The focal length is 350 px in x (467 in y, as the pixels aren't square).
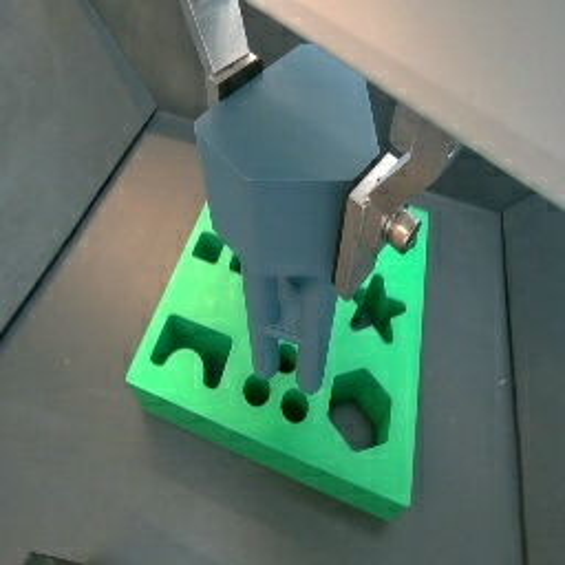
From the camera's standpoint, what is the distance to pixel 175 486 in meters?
0.290

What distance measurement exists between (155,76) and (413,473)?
493mm

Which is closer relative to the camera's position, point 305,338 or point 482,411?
point 305,338

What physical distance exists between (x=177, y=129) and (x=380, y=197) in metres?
0.449

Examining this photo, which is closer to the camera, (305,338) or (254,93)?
(254,93)

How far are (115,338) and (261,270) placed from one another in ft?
0.831

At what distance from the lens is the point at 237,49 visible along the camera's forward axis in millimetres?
145

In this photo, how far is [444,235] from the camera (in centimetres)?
42.4

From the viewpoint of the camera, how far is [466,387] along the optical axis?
1.106ft

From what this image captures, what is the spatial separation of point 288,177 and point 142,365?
0.695 ft

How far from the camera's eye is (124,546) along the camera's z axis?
10.62 inches

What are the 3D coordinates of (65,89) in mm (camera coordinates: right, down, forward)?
(-262, -180, 424)

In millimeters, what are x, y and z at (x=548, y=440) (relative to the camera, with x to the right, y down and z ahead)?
(235, 102, 294)

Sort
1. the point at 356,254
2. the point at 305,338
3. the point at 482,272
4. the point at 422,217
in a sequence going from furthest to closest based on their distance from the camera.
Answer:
the point at 482,272 → the point at 422,217 → the point at 305,338 → the point at 356,254

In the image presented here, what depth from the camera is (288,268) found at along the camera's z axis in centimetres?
15.1

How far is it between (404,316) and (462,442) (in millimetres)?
103

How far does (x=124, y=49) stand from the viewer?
0.484 metres

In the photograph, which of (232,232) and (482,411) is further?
(482,411)

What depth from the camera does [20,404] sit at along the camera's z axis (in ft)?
1.036

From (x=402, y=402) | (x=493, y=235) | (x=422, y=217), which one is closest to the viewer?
(x=402, y=402)

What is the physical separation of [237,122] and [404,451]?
0.219 meters

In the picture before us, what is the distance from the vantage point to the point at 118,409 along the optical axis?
0.317 meters

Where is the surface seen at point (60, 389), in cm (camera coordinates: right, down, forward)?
(-20.4, 7.6, 32.3)
